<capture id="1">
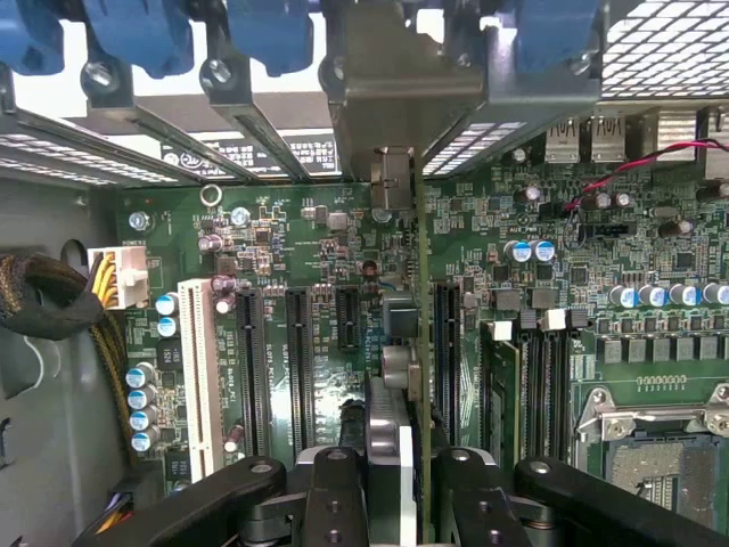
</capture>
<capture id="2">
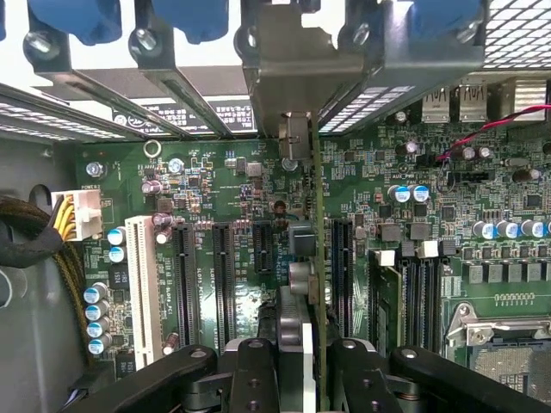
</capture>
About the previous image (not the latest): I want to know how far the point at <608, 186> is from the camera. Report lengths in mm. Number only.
184

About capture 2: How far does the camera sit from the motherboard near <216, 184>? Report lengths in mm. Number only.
174

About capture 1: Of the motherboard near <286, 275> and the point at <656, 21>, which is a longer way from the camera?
motherboard near <286, 275>

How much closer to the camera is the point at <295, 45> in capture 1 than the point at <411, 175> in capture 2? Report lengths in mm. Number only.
108

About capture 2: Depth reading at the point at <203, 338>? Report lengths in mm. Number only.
180

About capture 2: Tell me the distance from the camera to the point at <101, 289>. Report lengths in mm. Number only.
174

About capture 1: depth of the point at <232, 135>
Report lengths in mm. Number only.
105

